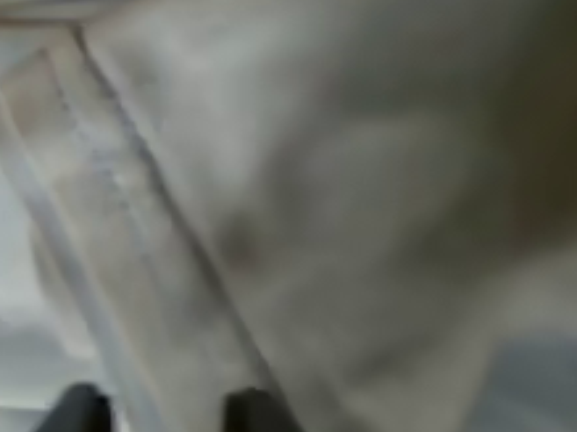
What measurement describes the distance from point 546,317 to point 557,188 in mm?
21

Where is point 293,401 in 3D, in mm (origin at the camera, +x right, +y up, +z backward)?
(0, -29, -139)

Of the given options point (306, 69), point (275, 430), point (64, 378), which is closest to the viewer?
point (275, 430)

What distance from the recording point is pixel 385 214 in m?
0.132

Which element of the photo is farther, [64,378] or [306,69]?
[64,378]

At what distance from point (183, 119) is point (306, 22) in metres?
0.023

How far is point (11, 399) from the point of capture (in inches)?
7.00

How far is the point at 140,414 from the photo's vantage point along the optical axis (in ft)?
0.444

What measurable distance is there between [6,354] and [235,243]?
70 millimetres

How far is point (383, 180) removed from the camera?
0.427 feet

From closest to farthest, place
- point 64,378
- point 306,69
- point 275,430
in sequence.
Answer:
point 275,430 < point 306,69 < point 64,378

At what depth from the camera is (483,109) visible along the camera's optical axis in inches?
4.98

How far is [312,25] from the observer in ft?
0.397

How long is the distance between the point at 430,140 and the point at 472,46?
1.5 centimetres

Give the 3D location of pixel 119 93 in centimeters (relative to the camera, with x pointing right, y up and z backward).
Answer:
(-2.5, 1.8, -12.3)

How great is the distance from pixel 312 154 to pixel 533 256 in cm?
3.6

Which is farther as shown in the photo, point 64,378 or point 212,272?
point 64,378

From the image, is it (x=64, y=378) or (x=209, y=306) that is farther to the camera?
(x=64, y=378)

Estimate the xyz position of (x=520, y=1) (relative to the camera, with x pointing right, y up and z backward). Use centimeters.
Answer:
(3.1, 3.0, -12.0)

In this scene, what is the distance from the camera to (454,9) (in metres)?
0.121

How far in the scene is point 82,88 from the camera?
0.123 m

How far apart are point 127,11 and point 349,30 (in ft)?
0.106

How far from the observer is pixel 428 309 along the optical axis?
0.451 feet
